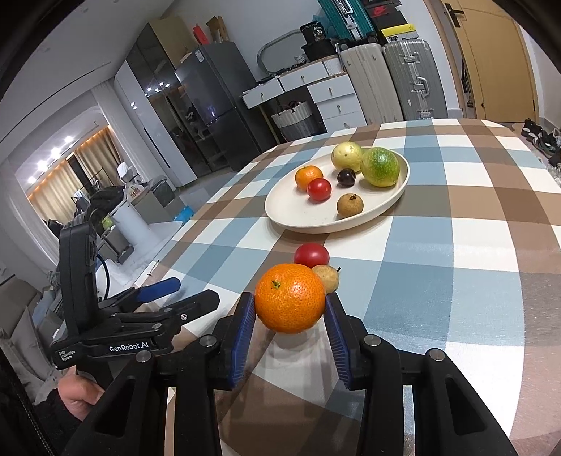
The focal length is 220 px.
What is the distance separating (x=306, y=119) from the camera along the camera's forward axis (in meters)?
1.773

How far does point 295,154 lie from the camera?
21.02 inches

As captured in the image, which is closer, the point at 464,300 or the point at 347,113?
the point at 464,300

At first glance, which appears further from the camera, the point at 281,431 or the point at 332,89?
the point at 332,89

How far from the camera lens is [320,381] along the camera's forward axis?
0.124 meters

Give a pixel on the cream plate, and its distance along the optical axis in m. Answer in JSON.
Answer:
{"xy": [288, 211], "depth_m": 0.310}

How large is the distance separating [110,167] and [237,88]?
342.4 centimetres

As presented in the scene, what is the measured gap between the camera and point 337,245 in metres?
0.222

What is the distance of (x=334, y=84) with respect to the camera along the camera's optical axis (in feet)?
4.606

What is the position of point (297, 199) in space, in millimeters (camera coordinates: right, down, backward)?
(25, -43, -329)

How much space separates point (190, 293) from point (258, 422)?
195 millimetres

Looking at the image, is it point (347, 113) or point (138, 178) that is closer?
point (347, 113)

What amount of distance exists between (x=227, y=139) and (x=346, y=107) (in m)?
1.314

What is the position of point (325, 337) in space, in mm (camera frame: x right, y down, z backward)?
(34, 82, -150)

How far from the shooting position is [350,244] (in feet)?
0.708

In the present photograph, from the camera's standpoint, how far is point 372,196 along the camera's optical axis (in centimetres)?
25.5

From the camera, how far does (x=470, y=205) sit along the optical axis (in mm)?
172

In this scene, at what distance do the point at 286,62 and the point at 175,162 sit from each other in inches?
84.76
